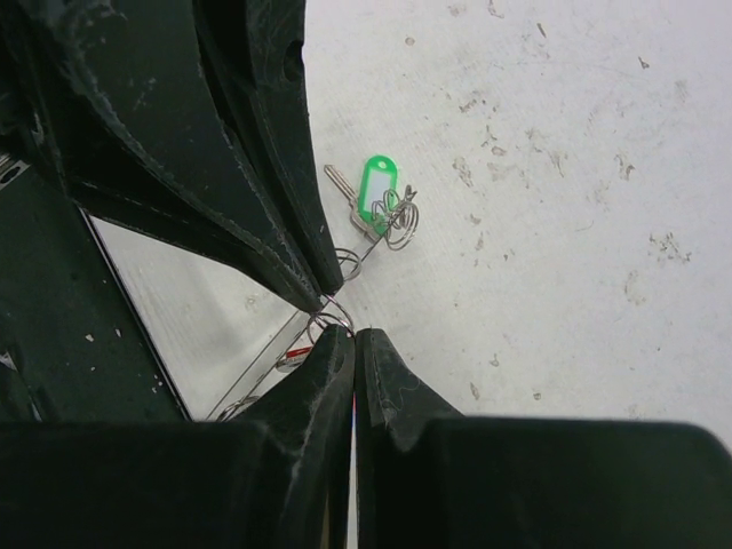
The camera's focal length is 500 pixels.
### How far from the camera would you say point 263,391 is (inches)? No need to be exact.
11 in

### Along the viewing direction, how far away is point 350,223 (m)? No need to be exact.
0.32 m

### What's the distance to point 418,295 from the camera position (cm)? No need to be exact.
32 cm

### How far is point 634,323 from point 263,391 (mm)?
262 mm

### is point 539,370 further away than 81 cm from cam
No

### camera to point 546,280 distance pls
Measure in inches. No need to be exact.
14 in

